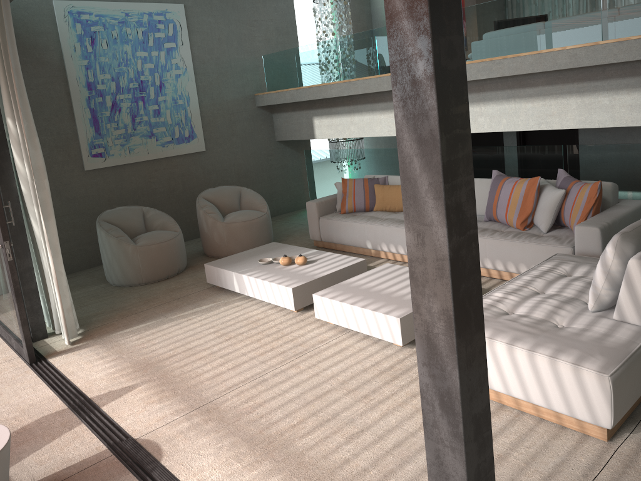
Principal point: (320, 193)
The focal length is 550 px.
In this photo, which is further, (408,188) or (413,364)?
(413,364)

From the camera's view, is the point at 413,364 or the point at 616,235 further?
the point at 413,364

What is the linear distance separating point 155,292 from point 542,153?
4.44m

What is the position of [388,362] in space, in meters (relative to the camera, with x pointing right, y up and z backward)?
(0.45, -1.11, -3.66)

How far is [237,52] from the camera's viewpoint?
8321mm

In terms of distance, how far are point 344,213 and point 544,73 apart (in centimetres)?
263

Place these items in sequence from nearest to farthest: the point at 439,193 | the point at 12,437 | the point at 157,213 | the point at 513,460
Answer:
1. the point at 439,193
2. the point at 513,460
3. the point at 12,437
4. the point at 157,213

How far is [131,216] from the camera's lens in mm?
6454

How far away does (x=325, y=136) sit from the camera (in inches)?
314

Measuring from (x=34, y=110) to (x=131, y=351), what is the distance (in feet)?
12.0

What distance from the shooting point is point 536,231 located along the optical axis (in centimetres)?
487

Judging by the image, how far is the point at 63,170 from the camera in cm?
676

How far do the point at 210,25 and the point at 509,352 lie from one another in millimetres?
6599

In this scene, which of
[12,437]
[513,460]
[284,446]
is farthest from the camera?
[12,437]

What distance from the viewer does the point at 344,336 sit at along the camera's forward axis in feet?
13.6

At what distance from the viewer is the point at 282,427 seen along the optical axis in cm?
306

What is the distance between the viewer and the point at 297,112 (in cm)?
836

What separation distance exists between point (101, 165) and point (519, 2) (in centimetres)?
522

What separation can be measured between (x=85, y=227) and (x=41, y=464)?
14.2ft

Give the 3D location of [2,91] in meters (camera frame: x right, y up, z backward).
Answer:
(-2.56, 0.83, -4.46)

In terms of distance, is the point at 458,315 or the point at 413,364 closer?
the point at 458,315

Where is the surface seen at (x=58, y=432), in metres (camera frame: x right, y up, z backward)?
(-1.57, -1.43, -3.32)

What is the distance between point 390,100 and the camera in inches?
274
